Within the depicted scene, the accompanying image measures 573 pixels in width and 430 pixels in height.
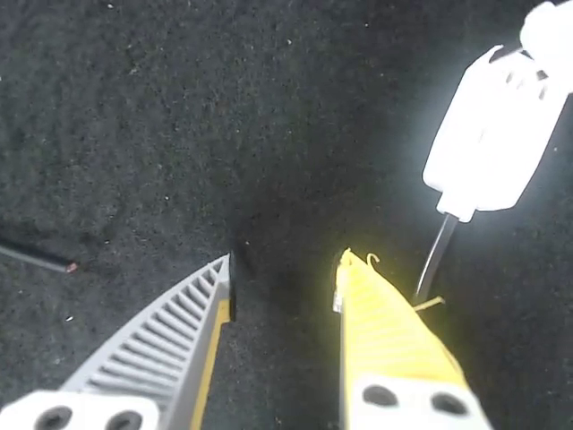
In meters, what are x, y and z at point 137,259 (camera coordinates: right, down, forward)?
(-0.048, 0.017, 0.140)

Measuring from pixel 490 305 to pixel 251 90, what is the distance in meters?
0.116

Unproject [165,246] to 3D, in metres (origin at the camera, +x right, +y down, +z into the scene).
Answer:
(-0.039, 0.013, 0.141)

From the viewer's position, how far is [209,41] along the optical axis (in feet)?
0.473

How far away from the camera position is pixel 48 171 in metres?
0.139

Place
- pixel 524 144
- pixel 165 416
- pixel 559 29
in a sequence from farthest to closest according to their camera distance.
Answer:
pixel 524 144 → pixel 559 29 → pixel 165 416

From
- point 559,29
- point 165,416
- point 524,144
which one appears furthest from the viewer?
point 524,144

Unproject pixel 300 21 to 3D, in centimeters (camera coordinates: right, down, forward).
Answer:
(0.9, -6.7, 14.6)

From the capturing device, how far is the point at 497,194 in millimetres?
133

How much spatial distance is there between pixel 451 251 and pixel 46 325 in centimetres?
14.3

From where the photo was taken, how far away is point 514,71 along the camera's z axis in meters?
0.125

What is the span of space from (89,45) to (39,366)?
0.111 m

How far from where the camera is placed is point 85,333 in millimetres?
139

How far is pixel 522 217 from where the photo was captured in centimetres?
14.9

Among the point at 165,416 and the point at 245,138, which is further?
the point at 245,138

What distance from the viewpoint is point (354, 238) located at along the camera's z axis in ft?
0.478

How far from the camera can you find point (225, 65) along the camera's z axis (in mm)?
144

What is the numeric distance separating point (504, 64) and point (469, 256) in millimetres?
66

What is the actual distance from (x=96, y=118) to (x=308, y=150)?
0.244 ft

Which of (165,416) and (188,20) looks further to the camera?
(188,20)

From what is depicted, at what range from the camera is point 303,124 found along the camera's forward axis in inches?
5.73

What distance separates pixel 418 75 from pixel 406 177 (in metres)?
0.037
